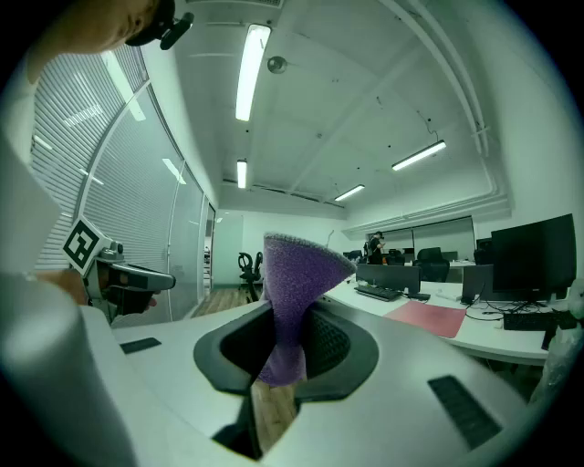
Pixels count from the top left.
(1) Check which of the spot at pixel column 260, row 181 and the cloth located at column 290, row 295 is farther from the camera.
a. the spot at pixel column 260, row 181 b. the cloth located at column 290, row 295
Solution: a
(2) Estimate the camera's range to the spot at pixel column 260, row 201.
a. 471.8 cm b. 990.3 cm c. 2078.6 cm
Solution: a
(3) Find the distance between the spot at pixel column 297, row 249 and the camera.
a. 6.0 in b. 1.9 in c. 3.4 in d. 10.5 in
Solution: c
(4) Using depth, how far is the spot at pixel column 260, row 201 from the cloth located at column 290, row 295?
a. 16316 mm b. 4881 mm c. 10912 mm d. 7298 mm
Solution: b
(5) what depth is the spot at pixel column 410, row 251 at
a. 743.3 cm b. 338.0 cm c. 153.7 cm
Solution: b
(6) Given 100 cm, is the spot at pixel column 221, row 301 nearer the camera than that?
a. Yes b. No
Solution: b
